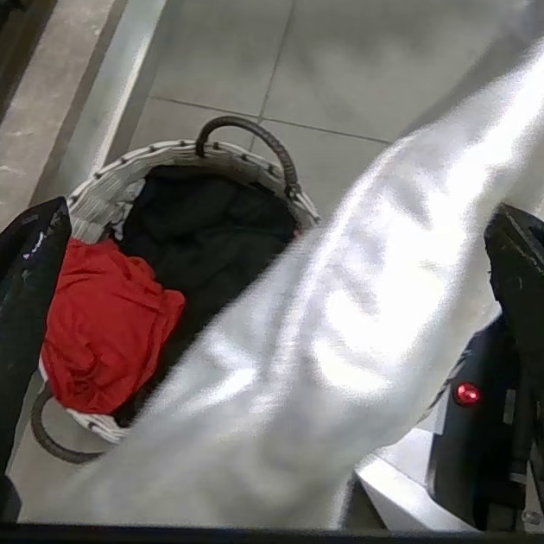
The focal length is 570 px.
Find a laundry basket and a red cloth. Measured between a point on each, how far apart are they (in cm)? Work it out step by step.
Laundry basket: pixel (160, 160), depth ≈ 73.4 cm
Red cloth: pixel (108, 328), depth ≈ 64.6 cm
Difference in the image plane ≈ 21.1 cm
Depth difference = 73.4 - 64.6 = 8.8 cm
Straight-line distance = √(difference in the image plane² + depth difference²) = √(21.1² + 8.8²) = 22.9 cm
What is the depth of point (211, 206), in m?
0.712
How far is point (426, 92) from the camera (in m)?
1.078
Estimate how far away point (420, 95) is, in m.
1.076
